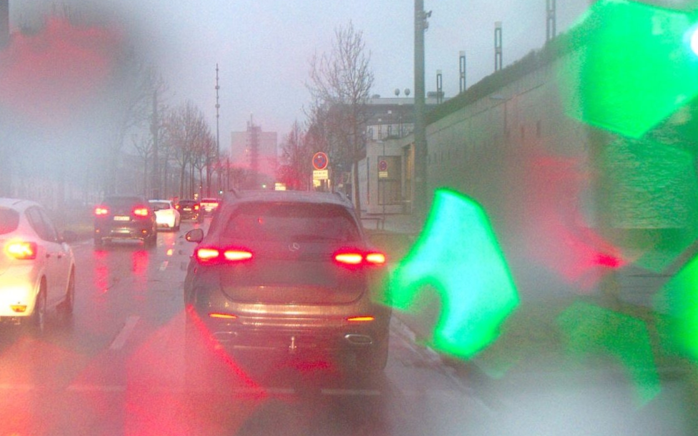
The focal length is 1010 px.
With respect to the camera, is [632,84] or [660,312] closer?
[660,312]

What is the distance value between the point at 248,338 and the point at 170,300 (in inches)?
27.3

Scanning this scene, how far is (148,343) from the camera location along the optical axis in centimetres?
797

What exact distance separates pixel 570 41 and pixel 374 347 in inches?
1129

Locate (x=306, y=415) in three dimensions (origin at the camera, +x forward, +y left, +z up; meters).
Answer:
(8.10, 0.34, -1.51)

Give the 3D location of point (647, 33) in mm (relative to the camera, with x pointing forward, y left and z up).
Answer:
(30144, -8754, 5175)

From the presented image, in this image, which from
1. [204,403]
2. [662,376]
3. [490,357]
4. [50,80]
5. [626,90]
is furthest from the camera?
[50,80]

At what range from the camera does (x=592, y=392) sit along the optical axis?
26.8ft

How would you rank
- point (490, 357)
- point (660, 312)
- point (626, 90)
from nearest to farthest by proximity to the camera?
point (490, 357), point (660, 312), point (626, 90)

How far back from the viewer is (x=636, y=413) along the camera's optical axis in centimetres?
735

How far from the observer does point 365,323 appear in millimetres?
8214

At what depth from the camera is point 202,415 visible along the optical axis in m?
7.90

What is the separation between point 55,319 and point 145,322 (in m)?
2.53

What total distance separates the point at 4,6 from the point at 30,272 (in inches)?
876

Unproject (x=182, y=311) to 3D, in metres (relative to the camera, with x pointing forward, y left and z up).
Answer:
(8.10, 1.34, -0.72)

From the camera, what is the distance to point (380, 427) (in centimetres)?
812

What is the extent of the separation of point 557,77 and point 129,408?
29.2 metres

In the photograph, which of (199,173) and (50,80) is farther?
(50,80)

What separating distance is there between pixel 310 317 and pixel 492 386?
64.3 inches

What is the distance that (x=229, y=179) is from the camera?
26.6 feet

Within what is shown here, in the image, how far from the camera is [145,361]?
802 centimetres

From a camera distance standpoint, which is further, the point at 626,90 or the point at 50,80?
the point at 50,80

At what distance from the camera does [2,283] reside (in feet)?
32.8
